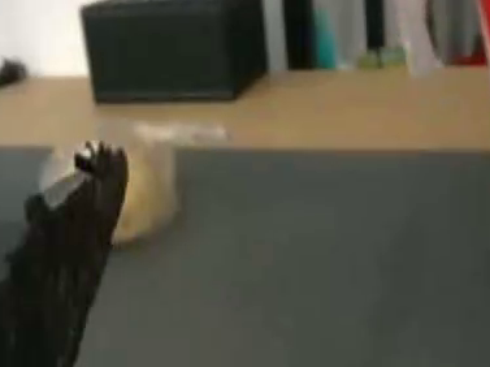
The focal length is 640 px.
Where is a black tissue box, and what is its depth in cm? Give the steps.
Pixel: (194, 46)
Endpoints: (87, 53), (264, 37)
Size in pixels = √((264 − 87)² + (53 − 37)²) = 178 px
Real size ≈ 22.8 cm
Depth = focal length × real size ÷ size in pixels = 640 × 22.8 ÷ 178 = 82.0 cm
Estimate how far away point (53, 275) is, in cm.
10.4
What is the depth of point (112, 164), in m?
0.131
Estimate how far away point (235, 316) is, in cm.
41.0
